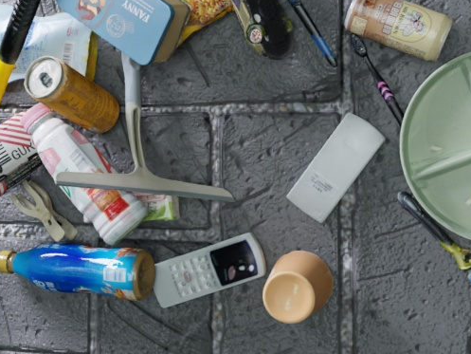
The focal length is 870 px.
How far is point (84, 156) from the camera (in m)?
1.058
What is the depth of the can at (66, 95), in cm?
110.8
